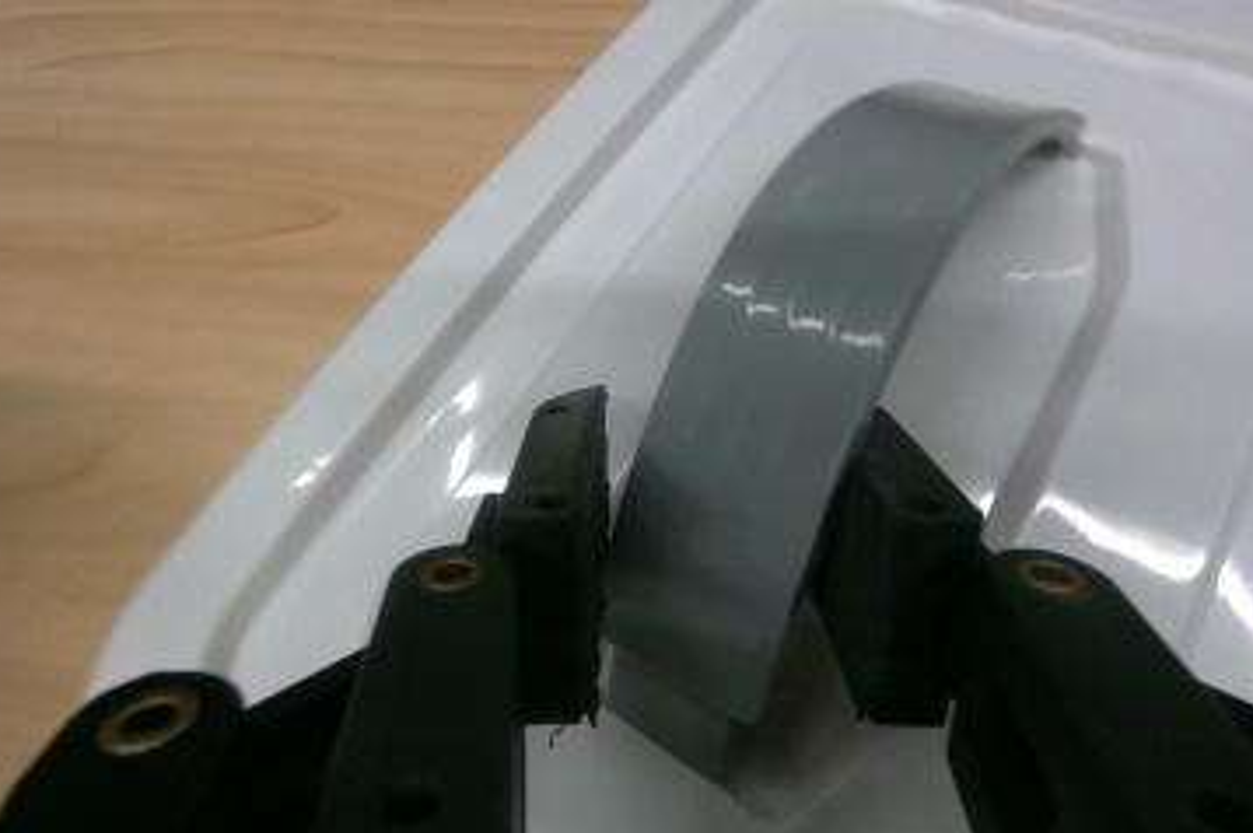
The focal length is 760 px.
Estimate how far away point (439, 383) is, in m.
0.144
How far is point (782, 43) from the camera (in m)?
0.175
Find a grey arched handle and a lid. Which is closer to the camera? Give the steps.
Grey arched handle: at (834, 299), depth ≈ 8.2 cm
Lid: at (414, 456), depth ≈ 13.7 cm
Compare the depths: 8.2 < 13.7
Answer: grey arched handle
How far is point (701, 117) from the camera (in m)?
0.168
